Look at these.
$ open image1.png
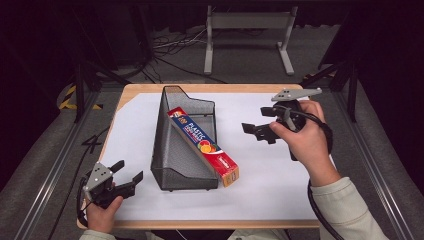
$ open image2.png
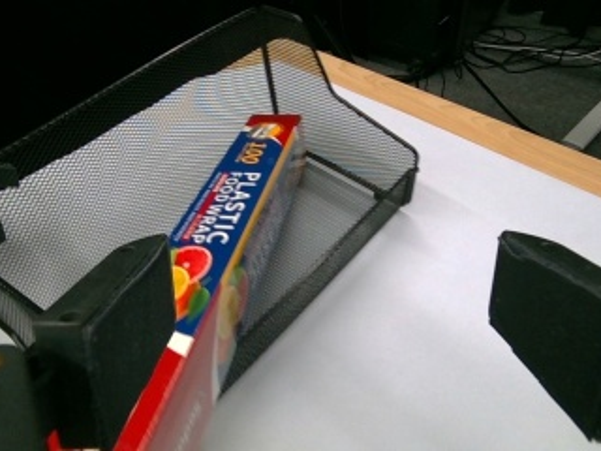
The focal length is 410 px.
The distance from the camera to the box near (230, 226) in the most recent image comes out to 27.2 centimeters.
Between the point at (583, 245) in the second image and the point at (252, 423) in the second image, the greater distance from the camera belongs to the point at (583, 245) in the second image.
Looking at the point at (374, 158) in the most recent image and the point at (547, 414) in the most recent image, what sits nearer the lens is the point at (547, 414) in the most recent image.
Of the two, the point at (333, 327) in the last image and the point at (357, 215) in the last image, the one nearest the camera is the point at (333, 327) in the last image.
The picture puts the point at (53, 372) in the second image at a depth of 6.1 centimeters.
